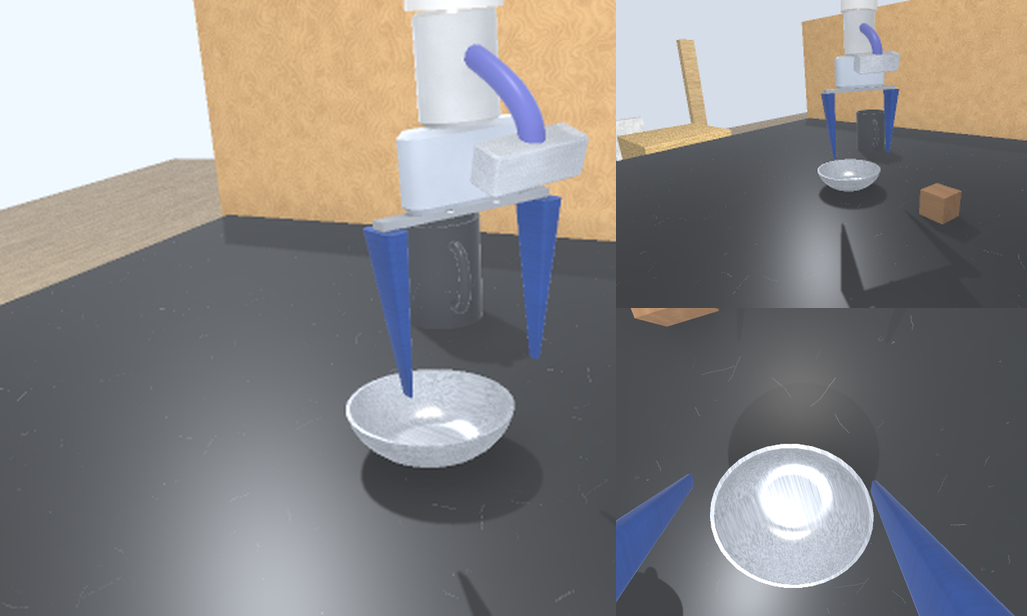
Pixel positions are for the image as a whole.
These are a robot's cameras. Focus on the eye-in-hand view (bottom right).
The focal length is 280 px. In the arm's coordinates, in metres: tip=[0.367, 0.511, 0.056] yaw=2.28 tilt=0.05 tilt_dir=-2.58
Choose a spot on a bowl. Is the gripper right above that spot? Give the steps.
Bowl: pixel (791, 516)
Where the gripper would land: (786, 451)
Gap right in the image ≈ 0.005 m
Gap up in the image ≈ -0.063 m
Image right, in the arm's axes = (cos(yaw), sin(yaw)) = (cos(2.28), sin(2.28)) = (-0.651, 0.759)
Image up, in the arm's axes = (-sin(yaw), cos(yaw)) = (-0.759, -0.651)
Move = gap right · image right + gap up · image up = 0.005 · (-0.651, 0.759) + (-0.063) · (-0.759, -0.651) = (0.045, 0.045) m
Target = tip + move = (0.367, 0.511) + (0.045, 0.045) = (0.412, 0.556) m
Length of the move = √(0.045² + 0.045²) = 0.064 m
Lined up (within 0.02 m)? 0.064 ≥ 0.02, so no
